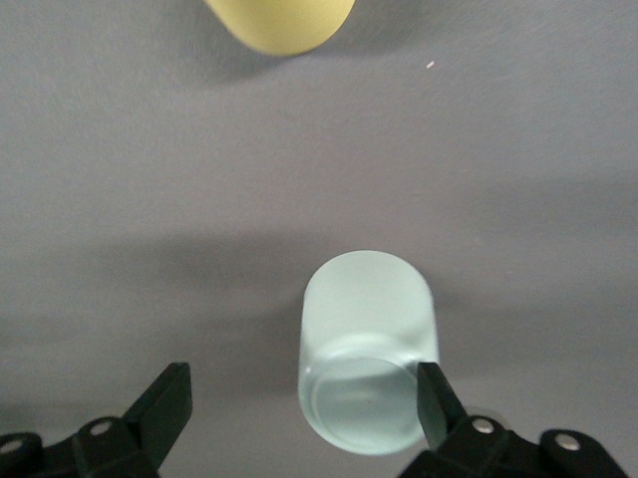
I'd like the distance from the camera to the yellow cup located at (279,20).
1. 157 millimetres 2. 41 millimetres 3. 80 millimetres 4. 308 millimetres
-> 1
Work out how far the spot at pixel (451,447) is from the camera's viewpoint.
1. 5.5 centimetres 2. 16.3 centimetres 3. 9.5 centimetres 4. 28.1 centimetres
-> 3
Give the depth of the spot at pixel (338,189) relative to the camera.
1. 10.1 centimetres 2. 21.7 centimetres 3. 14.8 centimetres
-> 2
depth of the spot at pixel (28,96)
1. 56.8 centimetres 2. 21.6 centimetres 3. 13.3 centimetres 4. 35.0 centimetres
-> 2
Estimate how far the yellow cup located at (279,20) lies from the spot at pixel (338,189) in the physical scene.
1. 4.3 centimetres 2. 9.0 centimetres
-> 2
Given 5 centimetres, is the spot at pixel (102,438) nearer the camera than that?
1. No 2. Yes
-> 1
